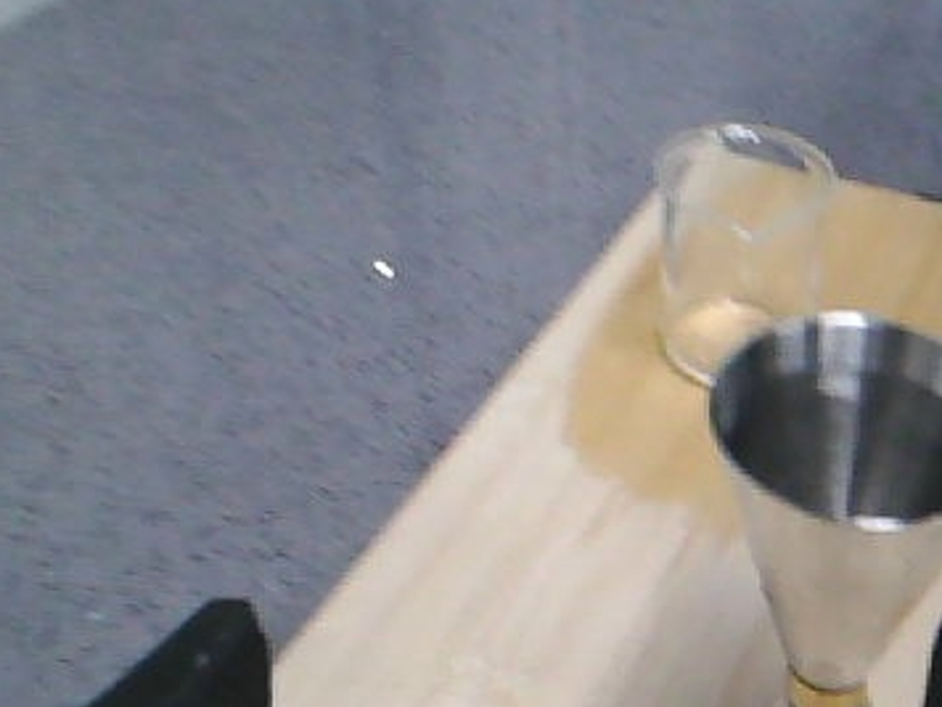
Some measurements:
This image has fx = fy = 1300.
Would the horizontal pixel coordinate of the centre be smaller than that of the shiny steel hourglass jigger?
Yes.
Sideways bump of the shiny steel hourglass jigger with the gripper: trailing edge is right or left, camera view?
Left.
